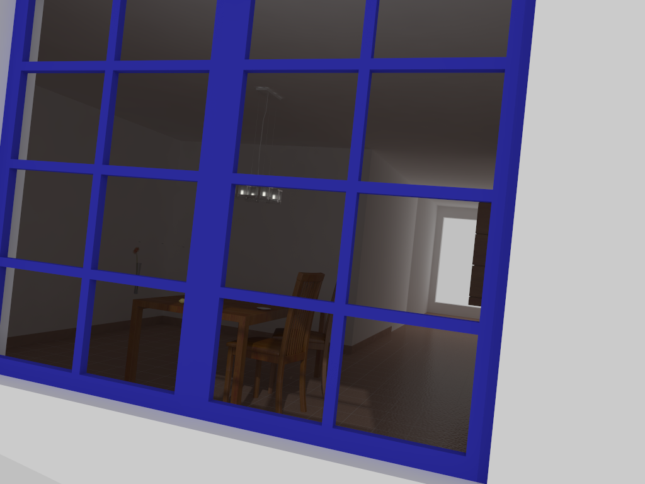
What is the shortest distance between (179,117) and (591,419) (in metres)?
5.60

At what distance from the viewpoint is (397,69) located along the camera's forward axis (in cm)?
150

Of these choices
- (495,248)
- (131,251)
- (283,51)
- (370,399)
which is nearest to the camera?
(495,248)

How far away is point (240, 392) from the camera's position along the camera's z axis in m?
3.77

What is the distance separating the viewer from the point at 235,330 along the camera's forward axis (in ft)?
23.8

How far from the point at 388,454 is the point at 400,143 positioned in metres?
5.11

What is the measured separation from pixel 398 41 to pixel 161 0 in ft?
4.43

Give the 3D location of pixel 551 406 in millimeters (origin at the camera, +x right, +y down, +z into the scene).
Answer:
(519, 374, 1267)

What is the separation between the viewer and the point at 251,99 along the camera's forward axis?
16.4 feet

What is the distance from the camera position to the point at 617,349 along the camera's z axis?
123 centimetres

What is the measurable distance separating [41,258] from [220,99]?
4658 mm

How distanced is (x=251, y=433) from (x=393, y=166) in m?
6.69

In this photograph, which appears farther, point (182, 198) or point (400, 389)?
point (182, 198)

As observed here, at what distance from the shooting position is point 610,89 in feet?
4.12

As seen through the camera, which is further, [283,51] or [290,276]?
[290,276]

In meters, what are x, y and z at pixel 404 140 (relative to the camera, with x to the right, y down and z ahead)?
(0.90, -1.10, 6.09)

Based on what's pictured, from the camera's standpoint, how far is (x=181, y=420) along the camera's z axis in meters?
1.62

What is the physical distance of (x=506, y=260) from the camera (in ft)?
4.56

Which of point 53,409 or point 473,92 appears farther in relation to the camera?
point 473,92

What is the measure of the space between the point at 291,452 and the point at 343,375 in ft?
13.7

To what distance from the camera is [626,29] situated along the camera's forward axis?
4.10 feet

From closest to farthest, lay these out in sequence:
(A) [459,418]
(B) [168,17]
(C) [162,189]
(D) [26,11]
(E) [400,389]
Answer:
(D) [26,11] → (B) [168,17] → (A) [459,418] → (E) [400,389] → (C) [162,189]

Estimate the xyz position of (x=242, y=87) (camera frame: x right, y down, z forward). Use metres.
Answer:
(-0.24, -0.46, 1.65)
